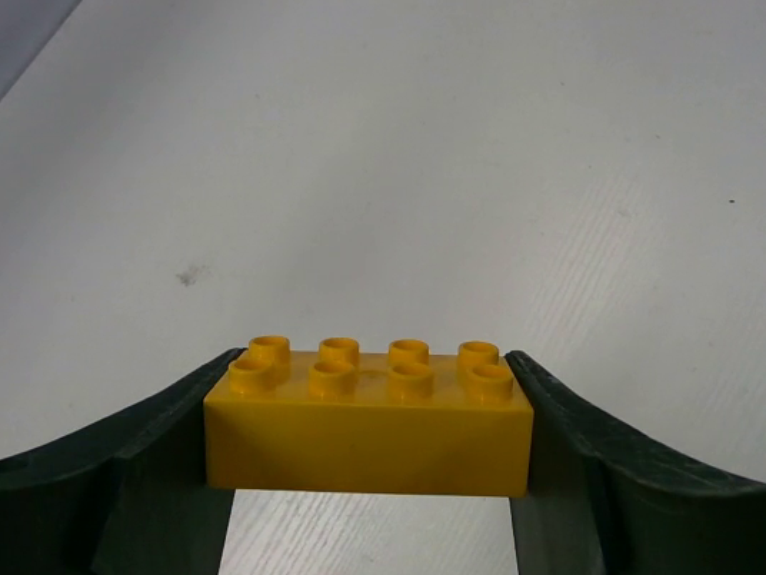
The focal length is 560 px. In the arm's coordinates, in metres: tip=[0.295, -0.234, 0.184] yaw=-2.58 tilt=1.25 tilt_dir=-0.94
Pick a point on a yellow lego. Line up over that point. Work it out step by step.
Yellow lego: at (332, 419)
Going straight down, the gripper lands at: (370, 364)
Offset right in the image ≈ 0.002 m
Offset up in the image ≈ -0.020 m
Image right, in the arm's axes = (cos(yaw), sin(yaw)) = (cos(-2.58), sin(-2.58)) = (-0.846, -0.533)
Image up, in the arm's axes = (-sin(yaw), cos(yaw)) = (0.533, -0.846)
Move = offset right × image right + offset up × image up = 0.002 × (-0.846, -0.533) + (-0.020) × (0.533, -0.846) = (-0.012, 0.016) m
Goal = tip + move = (0.295, -0.234) + (-0.012, 0.016) = (0.283, -0.218) m
Length of the move = √((-0.012)² + 0.016²) = 0.02000 m
Lined up already (within 0.02 m)? 0.02000 ≥ 0.02, so no
